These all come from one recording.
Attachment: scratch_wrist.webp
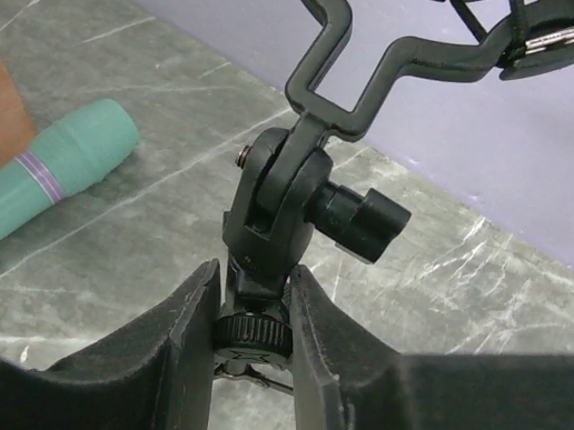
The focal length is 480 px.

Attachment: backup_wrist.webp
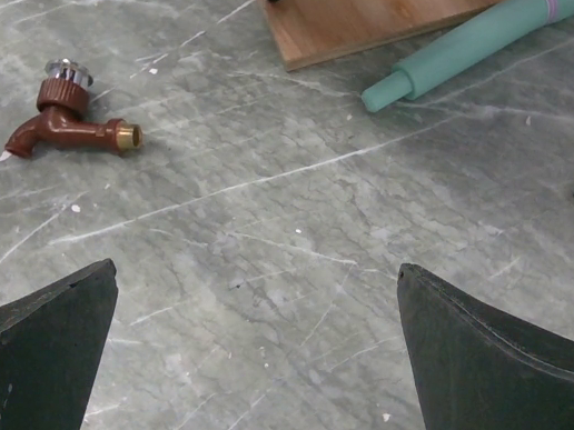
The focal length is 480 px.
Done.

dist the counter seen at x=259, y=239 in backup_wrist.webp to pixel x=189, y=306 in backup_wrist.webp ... 7 cm
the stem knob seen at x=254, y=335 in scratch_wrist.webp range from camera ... 12 cm
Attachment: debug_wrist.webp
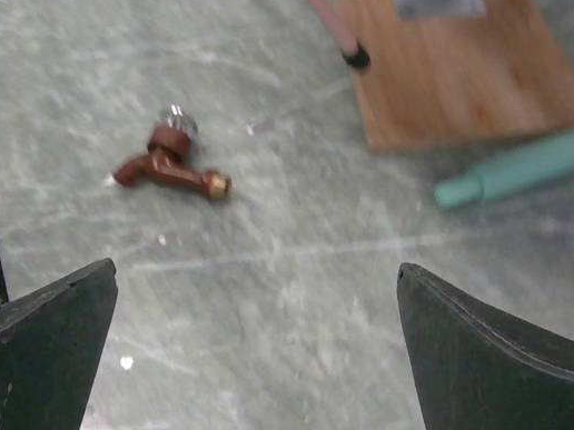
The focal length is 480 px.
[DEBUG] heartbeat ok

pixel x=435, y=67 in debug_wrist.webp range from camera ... 50 cm
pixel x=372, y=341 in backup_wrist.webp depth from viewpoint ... 31 cm
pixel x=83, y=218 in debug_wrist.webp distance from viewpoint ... 43 cm
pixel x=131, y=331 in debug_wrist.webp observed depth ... 38 cm
